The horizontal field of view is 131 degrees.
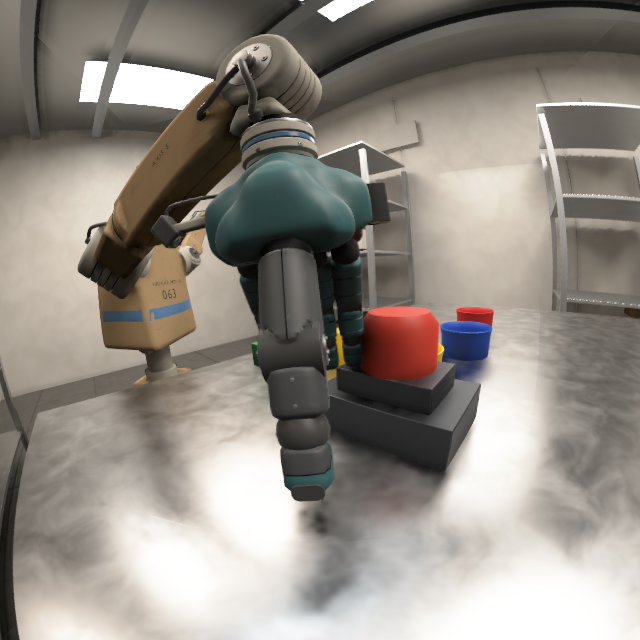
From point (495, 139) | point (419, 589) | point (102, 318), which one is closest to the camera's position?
point (419, 589)

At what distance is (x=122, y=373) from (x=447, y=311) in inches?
144.97

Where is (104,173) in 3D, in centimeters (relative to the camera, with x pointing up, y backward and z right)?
(196.3, -259.2, -288.8)

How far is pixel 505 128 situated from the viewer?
6.135 ft

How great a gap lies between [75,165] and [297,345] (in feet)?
14.224

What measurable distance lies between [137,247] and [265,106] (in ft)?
0.685

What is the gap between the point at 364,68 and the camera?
2216mm

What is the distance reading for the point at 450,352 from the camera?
0.537m

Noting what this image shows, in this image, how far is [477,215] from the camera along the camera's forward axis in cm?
233.9

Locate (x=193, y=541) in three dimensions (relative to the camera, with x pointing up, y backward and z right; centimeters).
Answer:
(-17.5, -15.6, -10.0)

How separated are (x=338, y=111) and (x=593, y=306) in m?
3.857

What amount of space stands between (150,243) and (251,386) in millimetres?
299

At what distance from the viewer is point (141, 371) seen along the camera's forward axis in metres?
3.038

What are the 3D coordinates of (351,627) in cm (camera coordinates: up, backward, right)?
(-18.0, -9.1, 1.8)

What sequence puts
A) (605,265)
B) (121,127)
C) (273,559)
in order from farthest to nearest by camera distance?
(121,127) > (605,265) > (273,559)

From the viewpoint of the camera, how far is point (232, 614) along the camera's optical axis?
97mm

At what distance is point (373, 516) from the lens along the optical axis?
0.186 m

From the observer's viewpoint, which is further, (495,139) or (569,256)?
(495,139)

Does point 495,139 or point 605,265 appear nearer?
point 605,265

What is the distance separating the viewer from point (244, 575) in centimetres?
13.1

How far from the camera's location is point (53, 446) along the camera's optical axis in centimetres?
23.5

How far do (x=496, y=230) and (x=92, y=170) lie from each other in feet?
15.946

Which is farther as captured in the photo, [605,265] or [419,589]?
[605,265]
